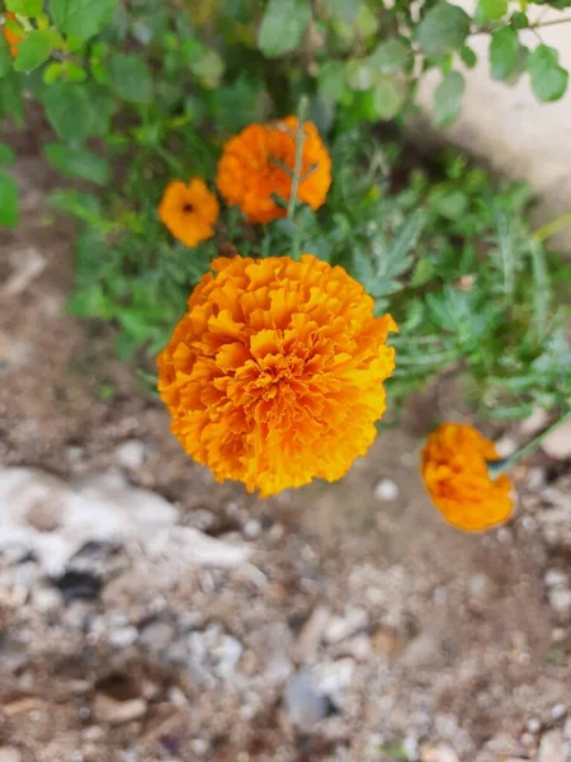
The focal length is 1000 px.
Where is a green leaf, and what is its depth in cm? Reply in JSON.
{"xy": [79, 164], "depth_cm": 46.2}
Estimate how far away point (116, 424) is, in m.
0.527
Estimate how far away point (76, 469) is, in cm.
51.7
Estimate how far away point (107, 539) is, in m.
0.504
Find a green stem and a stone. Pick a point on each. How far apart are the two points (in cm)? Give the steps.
Green stem: at (297, 155), depth: about 38.6 cm
Stone: at (305, 700), depth: about 49.4 cm
Gap across the image: about 24.5 cm
Depth gap = 49.4 - 38.6 = 10.8 cm
Total distance = sqrt(gap across the image^2 + depth gap^2) = sqrt(24.5^2 + 10.8^2) = 26.8 cm
